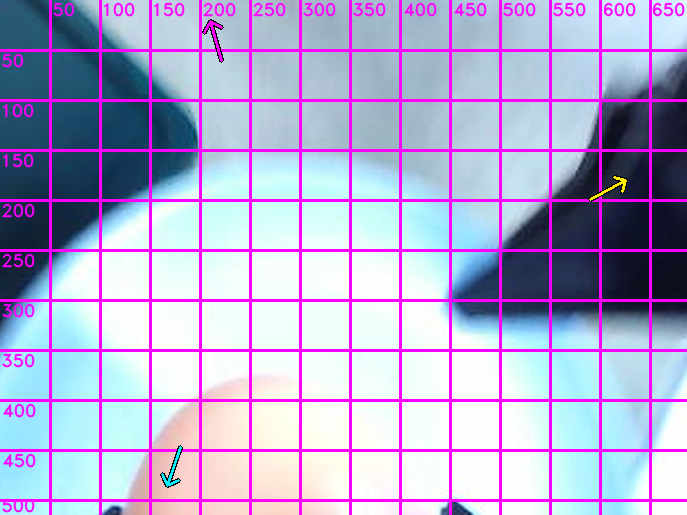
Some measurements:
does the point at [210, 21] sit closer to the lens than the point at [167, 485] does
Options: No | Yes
No
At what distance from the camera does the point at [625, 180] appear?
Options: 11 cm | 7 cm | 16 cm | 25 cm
25 cm
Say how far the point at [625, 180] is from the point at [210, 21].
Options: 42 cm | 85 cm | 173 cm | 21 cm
21 cm
